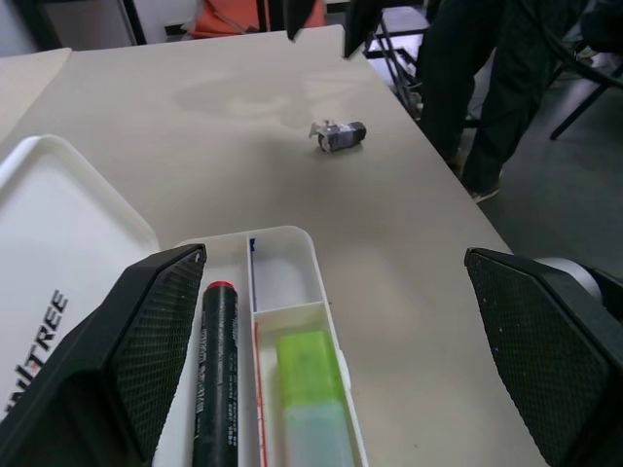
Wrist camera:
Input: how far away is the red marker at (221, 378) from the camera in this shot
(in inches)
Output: 7.1 inches
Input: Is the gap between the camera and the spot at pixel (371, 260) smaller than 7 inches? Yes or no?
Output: No
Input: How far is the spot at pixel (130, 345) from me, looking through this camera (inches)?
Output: 2.5 inches
